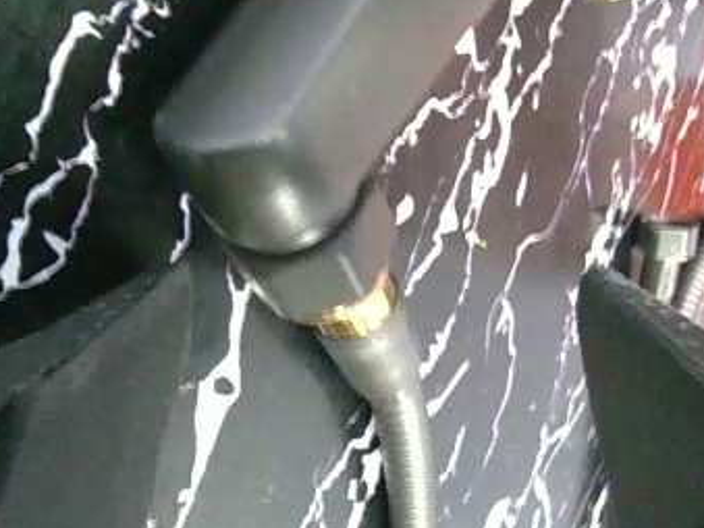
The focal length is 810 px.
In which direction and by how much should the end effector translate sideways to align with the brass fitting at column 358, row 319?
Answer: left 0.5 centimetres
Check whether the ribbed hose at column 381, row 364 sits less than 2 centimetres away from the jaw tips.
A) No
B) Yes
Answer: A
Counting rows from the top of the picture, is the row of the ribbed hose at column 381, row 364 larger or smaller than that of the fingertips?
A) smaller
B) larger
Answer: B
